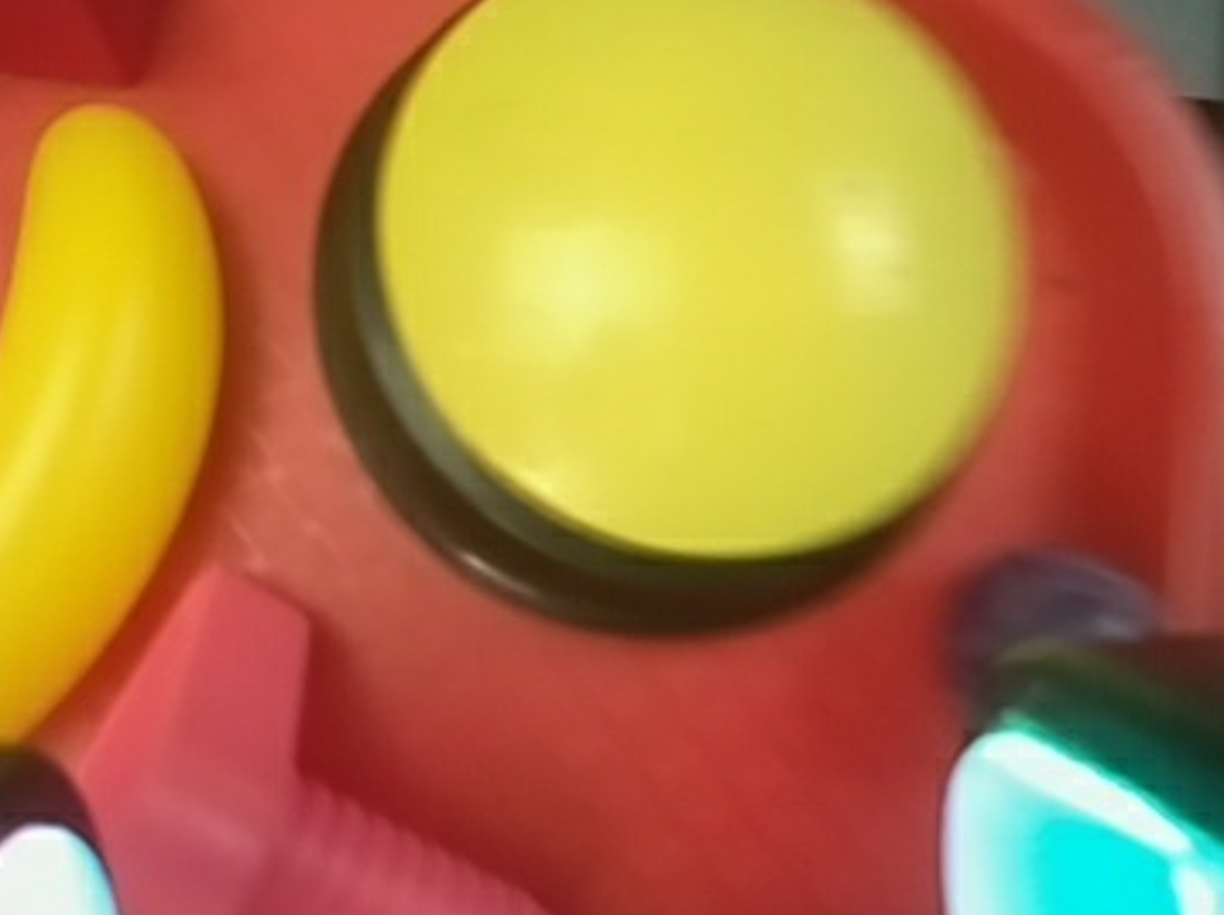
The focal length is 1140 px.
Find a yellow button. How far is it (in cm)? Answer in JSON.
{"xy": [694, 248], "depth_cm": 11.6}
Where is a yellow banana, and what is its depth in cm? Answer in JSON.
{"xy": [29, 488], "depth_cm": 12.0}
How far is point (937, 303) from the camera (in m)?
0.12
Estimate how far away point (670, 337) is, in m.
0.11
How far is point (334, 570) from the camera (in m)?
0.14
